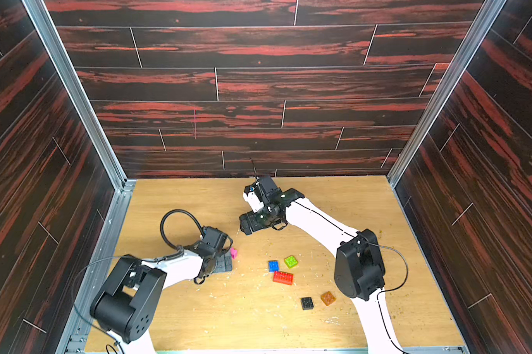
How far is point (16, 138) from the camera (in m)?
0.699
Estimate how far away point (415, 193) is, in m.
1.093
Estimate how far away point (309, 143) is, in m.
1.091
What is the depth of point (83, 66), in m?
0.863
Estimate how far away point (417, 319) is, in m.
0.867
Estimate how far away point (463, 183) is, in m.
0.851
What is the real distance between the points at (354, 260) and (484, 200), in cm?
50.0
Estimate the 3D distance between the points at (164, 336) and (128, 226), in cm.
47.2
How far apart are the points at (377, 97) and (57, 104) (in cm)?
101.5
